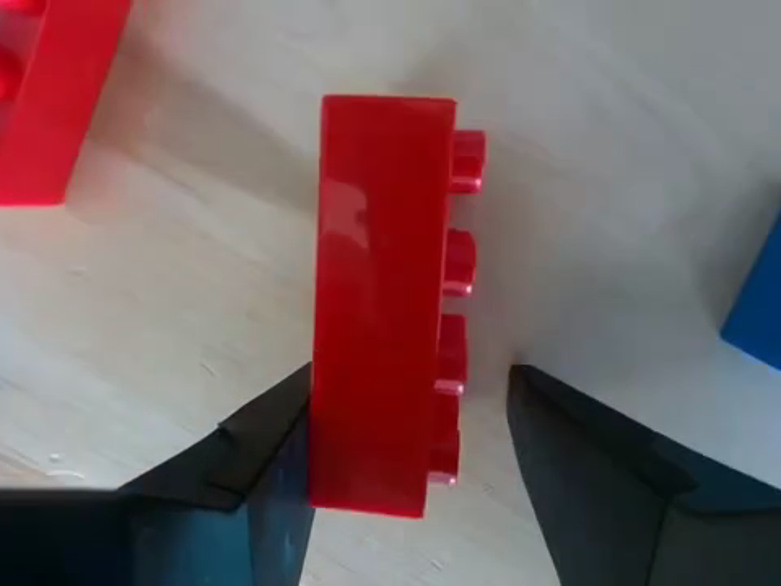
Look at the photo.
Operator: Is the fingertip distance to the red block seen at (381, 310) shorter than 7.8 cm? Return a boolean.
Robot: true
